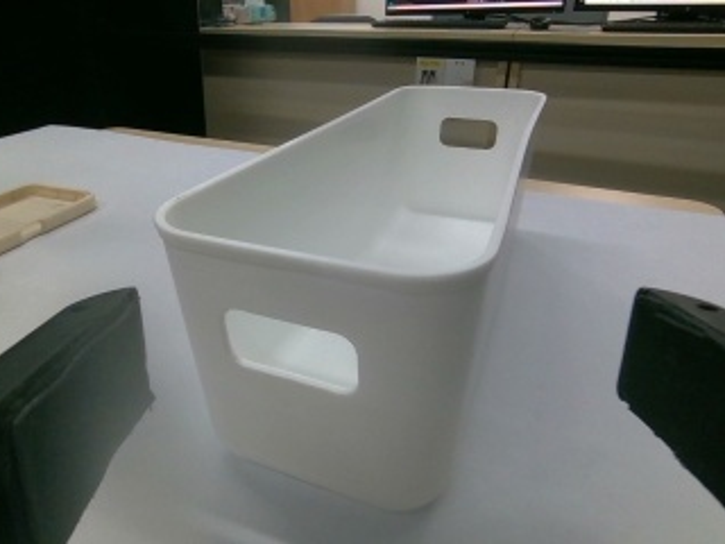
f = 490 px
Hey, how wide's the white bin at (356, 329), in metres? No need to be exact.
~0.09 metres
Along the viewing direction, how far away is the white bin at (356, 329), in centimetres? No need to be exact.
~12 centimetres
